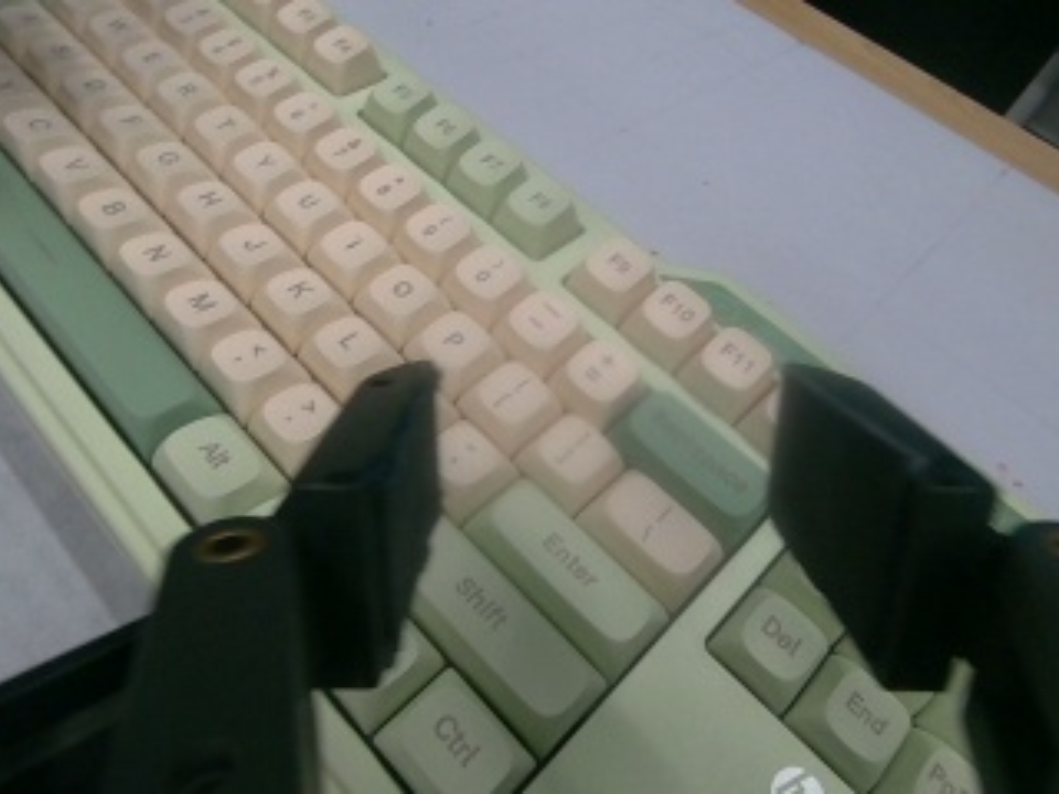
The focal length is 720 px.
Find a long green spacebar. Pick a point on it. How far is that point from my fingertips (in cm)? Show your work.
Where the fingertips would meet: at (604, 438), depth ≈ 11.2 cm
Long green spacebar: at (137, 378), depth ≈ 14.7 cm
Ahead = object depth − fingertip depth = 14.7 − 11.2 = 3.5 cm
Right of the fingertips ≈ -9.3 cm
Down from the fingertips ≈ -1.0 cm
Straight-line distance = √(ahead² + right² + down²) = √(3.5² + (-9.3)² + (-1.0)²) = 10.0 cm
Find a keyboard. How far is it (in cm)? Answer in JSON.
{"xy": [216, 223], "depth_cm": 17.4}
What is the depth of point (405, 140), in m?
0.204
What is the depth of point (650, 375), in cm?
17.2
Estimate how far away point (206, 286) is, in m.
0.164
